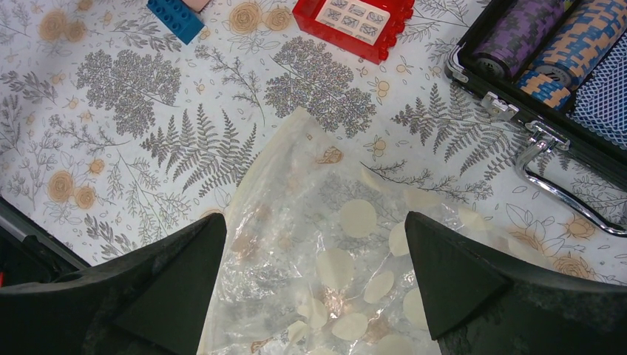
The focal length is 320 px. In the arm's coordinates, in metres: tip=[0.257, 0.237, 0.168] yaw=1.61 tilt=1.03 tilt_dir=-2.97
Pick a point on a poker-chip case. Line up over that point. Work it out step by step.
Poker-chip case: at (560, 134)
Spot straight below the gripper: (344, 223)
Offset right in the picture ≈ 0.166 m
Offset up in the picture ≈ 0.066 m
Picture right, in the arm's axes = (cos(yaw), sin(yaw)) = (cos(1.61), sin(1.61)) = (-0.039, 0.999)
Picture up, in the arm's axes = (-sin(yaw), cos(yaw)) = (-0.999, -0.039)
Move = offset right * picture right + offset up * picture up = 0.166 * (-0.039, 0.999) + 0.066 * (-0.999, -0.039) = (-0.072, 0.163) m
New position = tip + move = (0.257, 0.237) + (-0.072, 0.163) = (0.185, 0.400) m
Length of the move = sqrt((-0.072)^2 + 0.163^2) = 0.178 m
Lined up to begin with (within 0.02 m)? 0.178 >= 0.02, so no
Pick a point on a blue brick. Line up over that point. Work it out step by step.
Blue brick: at (181, 18)
Spot straight below the gripper: (344, 223)
Offset right in the picture ≈ -0.186 m
Offset up in the picture ≈ 0.230 m
Picture right, in the arm's axes = (cos(yaw), sin(yaw)) = (cos(1.61), sin(1.61)) = (-0.039, 0.999)
Picture up, in the arm's axes = (-sin(yaw), cos(yaw)) = (-0.999, -0.039)
Move = offset right * picture right + offset up * picture up = -0.186 * (-0.039, 0.999) + 0.230 * (-0.999, -0.039) = (-0.223, -0.195) m
New position = tip + move = (0.257, 0.237) + (-0.223, -0.195) = (0.034, 0.042) m
Length of the move = sqrt((-0.223)^2 + (-0.195)^2) = 0.296 m
Lined up to begin with (within 0.02 m)? 0.296 >= 0.02, so no
